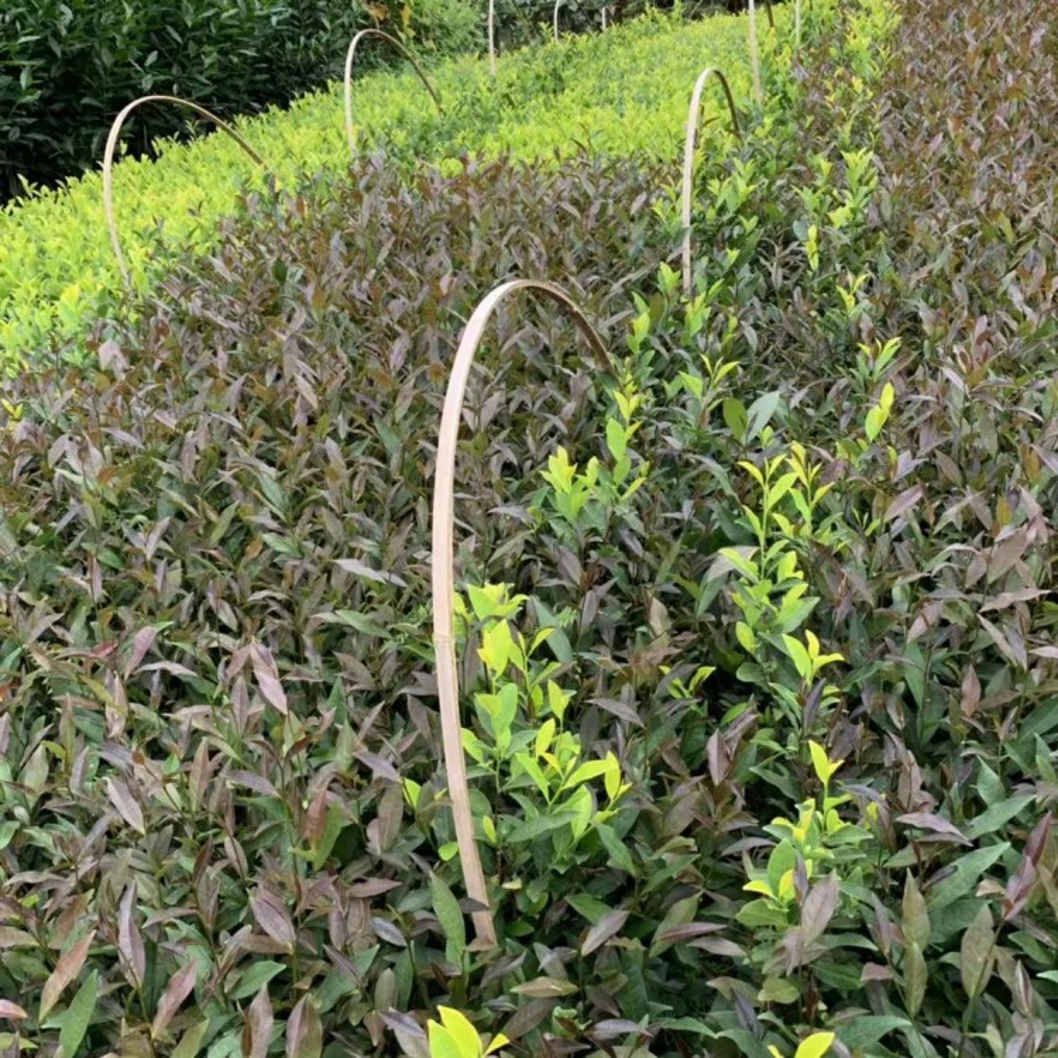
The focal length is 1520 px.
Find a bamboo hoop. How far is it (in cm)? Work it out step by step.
Position in the image: (447, 579)
Opposite edges: (476, 945), (493, 291)
Span in pixels = sqrt((493 - 476)**2 + (945 - 291)**2) = 654 px
True span ~ 55.0 cm
Distance = focal length * true span / span in pixels = 1520 * 55.0 / 654 = 127.8 cm
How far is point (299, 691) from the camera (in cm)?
160.2
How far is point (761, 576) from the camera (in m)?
1.64
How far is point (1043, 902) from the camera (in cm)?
128.6
